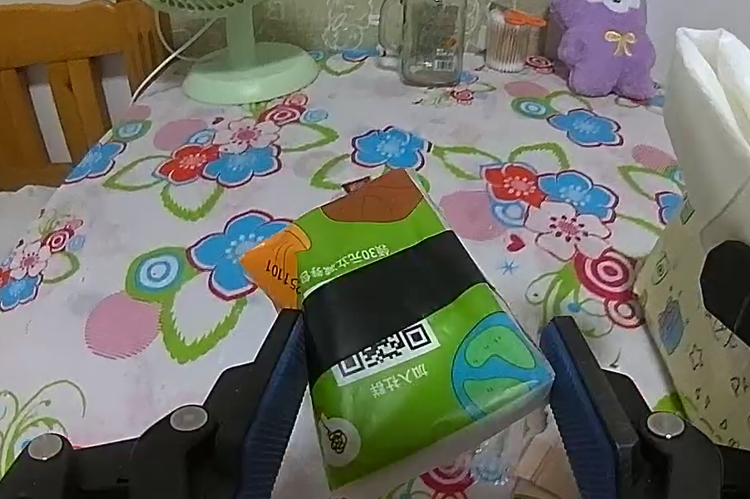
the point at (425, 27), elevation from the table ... 7 cm
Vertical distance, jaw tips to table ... 13 cm
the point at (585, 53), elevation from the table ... 5 cm
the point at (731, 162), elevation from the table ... 18 cm
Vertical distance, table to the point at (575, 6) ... 10 cm
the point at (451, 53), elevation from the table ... 4 cm
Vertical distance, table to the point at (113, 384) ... 0 cm
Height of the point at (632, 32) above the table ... 8 cm
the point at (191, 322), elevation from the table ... 0 cm
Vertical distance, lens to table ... 23 cm
